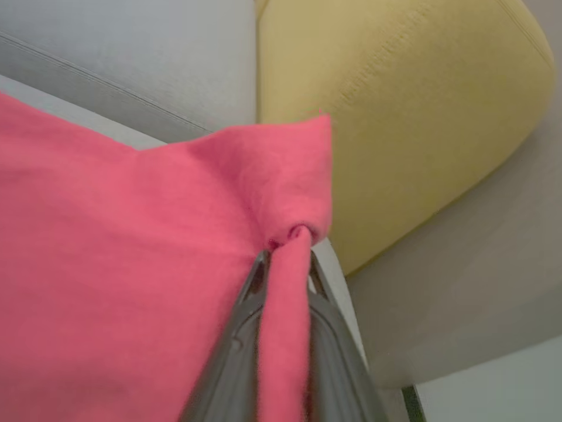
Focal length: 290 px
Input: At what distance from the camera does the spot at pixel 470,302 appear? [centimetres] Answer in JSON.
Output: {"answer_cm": 42.5}
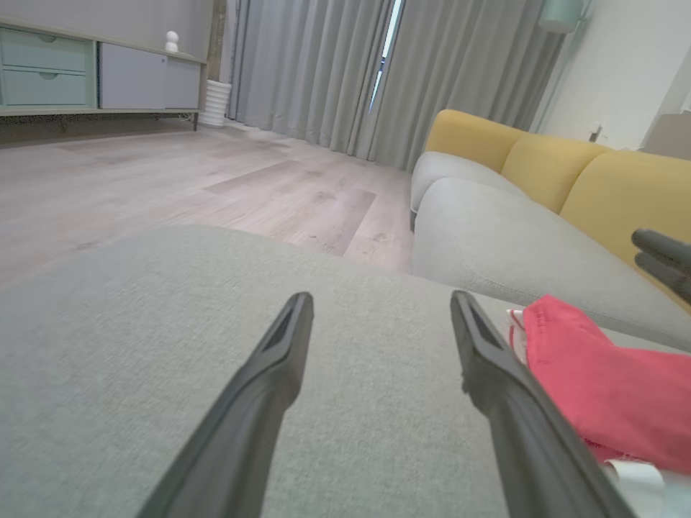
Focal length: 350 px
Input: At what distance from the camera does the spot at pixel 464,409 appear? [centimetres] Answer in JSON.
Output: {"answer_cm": 23.9}
